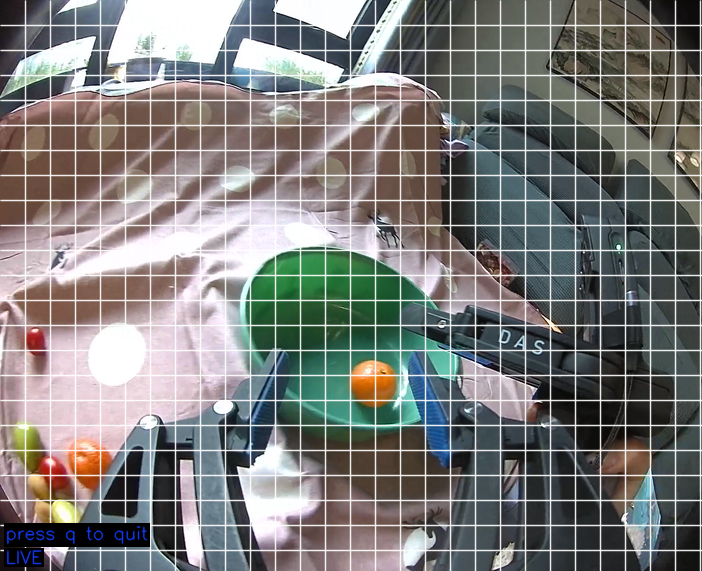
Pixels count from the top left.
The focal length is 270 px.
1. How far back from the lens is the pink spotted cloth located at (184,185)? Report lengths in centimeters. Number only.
36.0
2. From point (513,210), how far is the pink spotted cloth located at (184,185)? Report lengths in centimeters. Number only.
77.5
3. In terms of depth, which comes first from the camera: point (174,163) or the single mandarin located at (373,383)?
single mandarin located at (373,383)
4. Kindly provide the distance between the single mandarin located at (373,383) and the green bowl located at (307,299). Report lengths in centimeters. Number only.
13.0
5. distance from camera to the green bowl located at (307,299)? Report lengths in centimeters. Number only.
31.0
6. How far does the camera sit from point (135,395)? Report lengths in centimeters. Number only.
16.2
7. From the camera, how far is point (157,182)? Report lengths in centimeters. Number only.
33.6
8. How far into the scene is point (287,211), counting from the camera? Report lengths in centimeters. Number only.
46.1
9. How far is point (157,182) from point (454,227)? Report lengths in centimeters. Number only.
69.0
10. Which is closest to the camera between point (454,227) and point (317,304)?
point (317,304)
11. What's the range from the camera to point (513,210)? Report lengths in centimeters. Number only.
62.9
